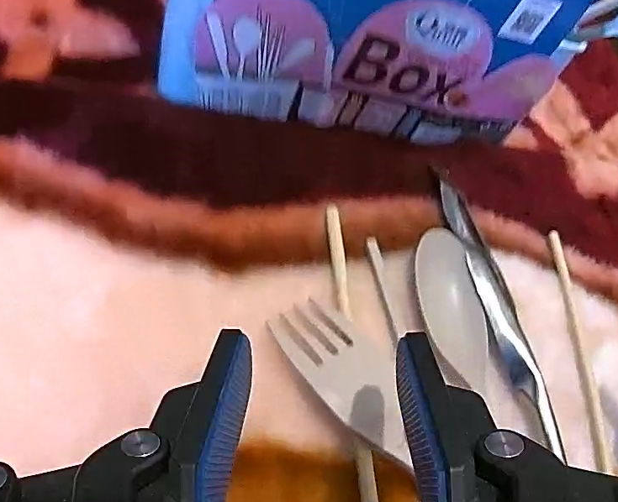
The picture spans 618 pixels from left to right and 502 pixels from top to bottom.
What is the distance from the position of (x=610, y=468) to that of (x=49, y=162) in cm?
24.0

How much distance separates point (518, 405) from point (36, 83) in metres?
0.225

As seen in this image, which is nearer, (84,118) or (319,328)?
(319,328)

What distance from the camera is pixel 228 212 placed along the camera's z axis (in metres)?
0.181

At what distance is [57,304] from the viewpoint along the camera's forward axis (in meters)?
0.145

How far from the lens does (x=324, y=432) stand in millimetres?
149

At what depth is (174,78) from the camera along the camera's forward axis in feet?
0.662

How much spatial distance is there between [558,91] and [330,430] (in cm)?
28.7

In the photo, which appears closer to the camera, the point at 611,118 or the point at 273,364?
the point at 273,364

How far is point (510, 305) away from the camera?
0.187 metres

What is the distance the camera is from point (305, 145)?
21.0 cm

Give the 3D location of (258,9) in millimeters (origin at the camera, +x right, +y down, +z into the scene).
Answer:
(-18, -85, 169)

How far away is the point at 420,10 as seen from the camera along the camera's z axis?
0.173 m

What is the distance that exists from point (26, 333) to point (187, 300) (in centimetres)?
5.2

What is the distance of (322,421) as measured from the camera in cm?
15.1

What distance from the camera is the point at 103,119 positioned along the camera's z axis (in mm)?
186

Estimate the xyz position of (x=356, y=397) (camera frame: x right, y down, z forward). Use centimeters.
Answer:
(1.4, 4.3, 14.9)

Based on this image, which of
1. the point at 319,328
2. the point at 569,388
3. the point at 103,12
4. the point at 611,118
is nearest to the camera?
the point at 319,328

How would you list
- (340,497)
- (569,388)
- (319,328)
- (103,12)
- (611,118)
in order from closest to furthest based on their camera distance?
(340,497) < (319,328) < (569,388) < (103,12) < (611,118)

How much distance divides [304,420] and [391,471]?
0.102 feet

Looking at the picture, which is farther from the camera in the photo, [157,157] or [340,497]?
[157,157]

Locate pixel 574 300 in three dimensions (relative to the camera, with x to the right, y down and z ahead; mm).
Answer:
(117, 24, 208)

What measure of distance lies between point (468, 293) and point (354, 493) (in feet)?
0.277
